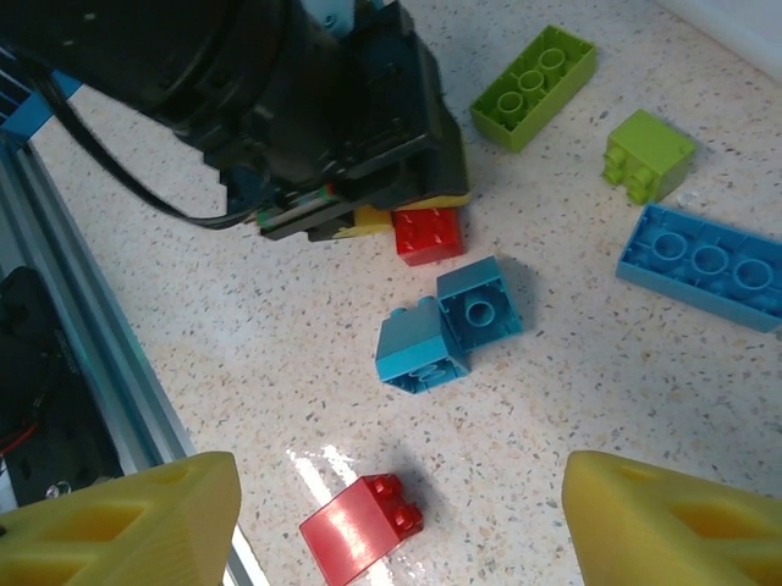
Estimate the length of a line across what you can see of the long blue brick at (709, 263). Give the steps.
Physical size: about 3.6 cm
Endpoints: (695, 307), (722, 224)
Apparent size = sqrt((722 - 695)^2 + (307 - 224)^2) = 87 px
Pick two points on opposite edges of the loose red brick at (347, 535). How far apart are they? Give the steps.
Physical size: about 4.8 cm
Endpoints: (315, 560), (404, 493)
Apparent size = sqrt((404 - 315)^2 + (560 - 493)^2) = 111 px
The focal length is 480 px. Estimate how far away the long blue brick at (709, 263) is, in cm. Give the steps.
Distance = focal length * physical size / apparent size = 480 * 3.6 / 87 = 19.9 cm
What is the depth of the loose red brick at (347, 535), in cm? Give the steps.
Distance = focal length * physical size / apparent size = 480 * 4.8 / 111 = 20.8 cm
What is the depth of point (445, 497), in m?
0.225
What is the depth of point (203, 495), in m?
0.078
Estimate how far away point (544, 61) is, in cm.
25.6
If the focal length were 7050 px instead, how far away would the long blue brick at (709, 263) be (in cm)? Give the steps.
Distance = focal length * physical size / apparent size = 7050 * 3.6 / 87 = 291.7 cm
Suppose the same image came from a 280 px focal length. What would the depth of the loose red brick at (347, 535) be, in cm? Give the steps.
Distance = focal length * physical size / apparent size = 280 * 4.8 / 111 = 12.1 cm
